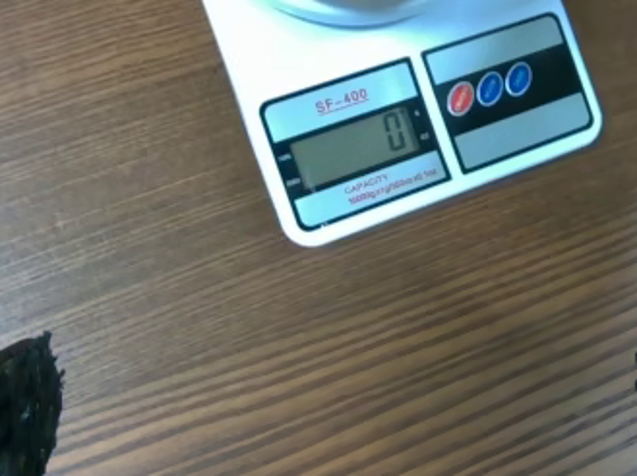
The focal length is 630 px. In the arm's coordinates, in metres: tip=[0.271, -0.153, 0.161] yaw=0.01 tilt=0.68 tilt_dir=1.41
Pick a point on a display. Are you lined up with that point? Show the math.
Display: pixel (357, 146)
Spot straight below the gripper: (306, 325)
Error right in the image ~ 0.018 m
Error up in the image ~ 0.073 m
Image right, in the arm's axes = (cos(yaw), sin(yaw)) = (cos(0.01), sin(0.01)) = (1.000, 0.010)
Image up, in the arm's axes = (-sin(yaw), cos(yaw)) = (-0.010, 1.000)
Move = error right * image right + error up * image up = 0.018 * (1.000, 0.010) + 0.073 * (-0.010, 1.000) = (0.017, 0.073) m
Goal = tip + move = (0.271, -0.153) + (0.017, 0.073) = (0.288, -0.080) m
Length of the move = sqrt(0.017**2 + 0.073**2) = 0.075 m
Lined up (within 0.02 m)? 0.075 >= 0.02, so no
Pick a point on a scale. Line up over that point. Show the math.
Scale: pixel (417, 95)
Spot straight below the gripper: (306, 325)
Error right in the image ~ 0.043 m
Error up in the image ~ 0.096 m
Image right, in the arm's axes = (cos(yaw), sin(yaw)) = (cos(0.01), sin(0.01)) = (1.000, 0.010)
Image up, in the arm's axes = (-sin(yaw), cos(yaw)) = (-0.010, 1.000)
Move = error right * image right + error up * image up = 0.043 * (1.000, 0.010) + 0.096 * (-0.010, 1.000) = (0.042, 0.096) m
Goal = tip + move = (0.271, -0.153) + (0.042, 0.096) = (0.313, -0.057) m
Length of the move = sqrt(0.042**2 + 0.096**2) = 0.105 m
Lined up already (within 0.02 m)? 0.105 >= 0.02, so no
